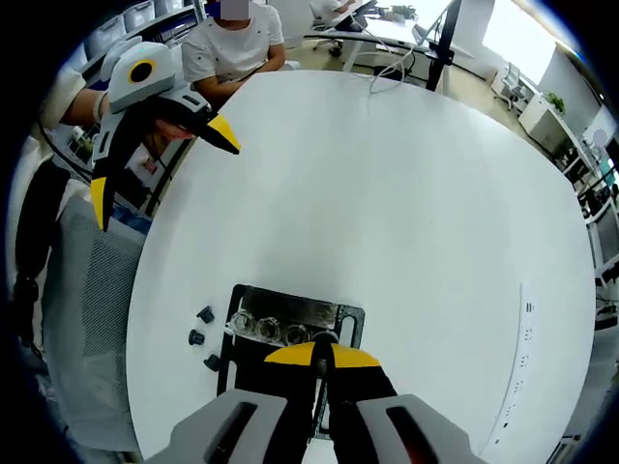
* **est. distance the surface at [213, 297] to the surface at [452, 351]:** 28 centimetres
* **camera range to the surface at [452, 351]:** 17 centimetres
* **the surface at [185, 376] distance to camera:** 17 centimetres
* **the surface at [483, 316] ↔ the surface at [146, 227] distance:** 54 centimetres
